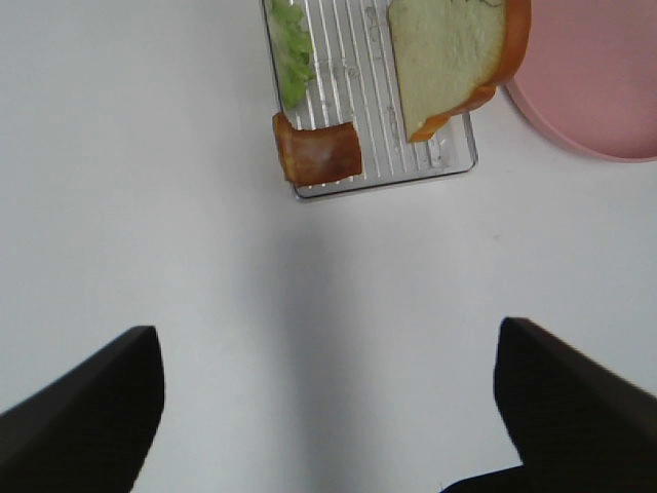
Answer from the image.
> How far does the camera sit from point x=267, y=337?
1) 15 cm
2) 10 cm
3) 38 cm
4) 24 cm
3) 38 cm
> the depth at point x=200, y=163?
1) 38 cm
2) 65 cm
1) 38 cm
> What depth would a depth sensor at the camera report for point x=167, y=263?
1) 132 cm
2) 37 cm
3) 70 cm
2) 37 cm
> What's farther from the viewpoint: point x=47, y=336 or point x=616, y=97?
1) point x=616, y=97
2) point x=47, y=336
1) point x=616, y=97
